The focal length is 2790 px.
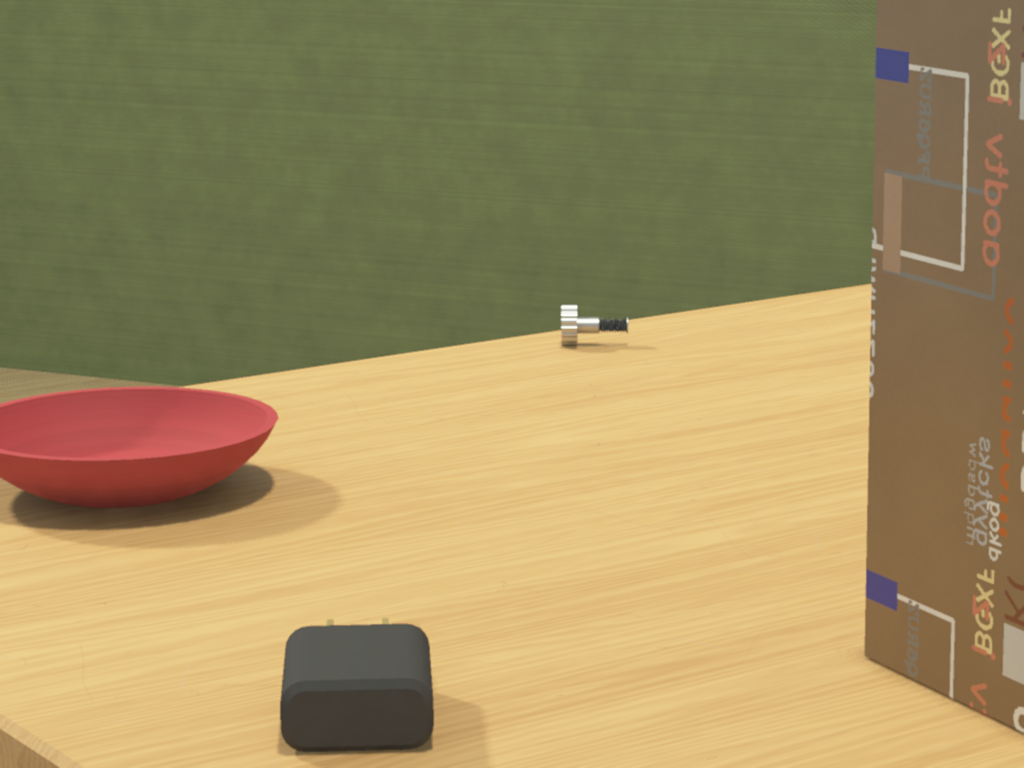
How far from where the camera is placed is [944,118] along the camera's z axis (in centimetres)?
59.3

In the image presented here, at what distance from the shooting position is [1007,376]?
58.3cm

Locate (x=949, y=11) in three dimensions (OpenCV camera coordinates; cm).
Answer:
(9.2, -7.8, 58.7)

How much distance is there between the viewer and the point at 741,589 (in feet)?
2.289

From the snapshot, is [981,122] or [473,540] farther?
[473,540]

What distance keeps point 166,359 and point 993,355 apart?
4474mm

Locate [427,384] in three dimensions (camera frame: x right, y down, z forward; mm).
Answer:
(-28, 0, 930)

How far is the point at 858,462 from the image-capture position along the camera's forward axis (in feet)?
2.696

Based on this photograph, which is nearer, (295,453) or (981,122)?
(981,122)

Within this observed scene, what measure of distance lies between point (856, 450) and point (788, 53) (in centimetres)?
359.1

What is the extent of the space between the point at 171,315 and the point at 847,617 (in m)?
4.363

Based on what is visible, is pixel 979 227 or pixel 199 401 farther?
pixel 199 401

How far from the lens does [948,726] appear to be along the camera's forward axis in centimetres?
59.8

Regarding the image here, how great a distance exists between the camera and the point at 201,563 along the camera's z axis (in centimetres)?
72.5

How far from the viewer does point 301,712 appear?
22.92 inches

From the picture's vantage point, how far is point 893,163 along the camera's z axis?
2.006 ft

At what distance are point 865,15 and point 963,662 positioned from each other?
377.5 cm

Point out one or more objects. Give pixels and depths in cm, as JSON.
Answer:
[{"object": "bolt", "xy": [585, 325], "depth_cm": 98.5}, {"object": "bowl", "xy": [128, 435], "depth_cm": 82.9}]
